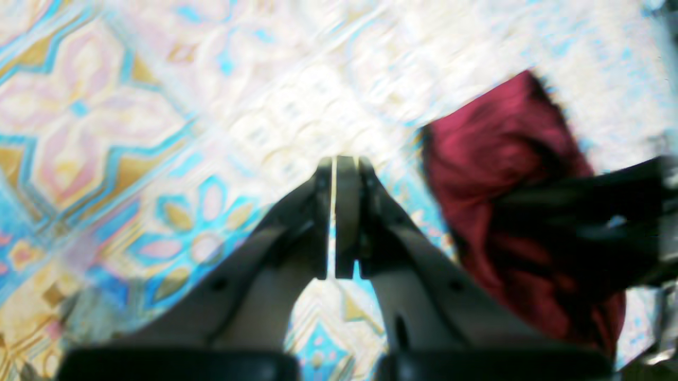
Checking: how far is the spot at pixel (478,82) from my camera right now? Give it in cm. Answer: approx. 27 cm
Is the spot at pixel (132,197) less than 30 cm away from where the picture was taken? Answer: yes
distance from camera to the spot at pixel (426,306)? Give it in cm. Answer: approx. 6 cm
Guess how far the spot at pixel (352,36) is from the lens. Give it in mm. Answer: approx. 215 mm
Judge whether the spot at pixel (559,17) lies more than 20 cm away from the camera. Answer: yes
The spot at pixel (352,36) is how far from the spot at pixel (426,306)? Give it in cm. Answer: approx. 21 cm
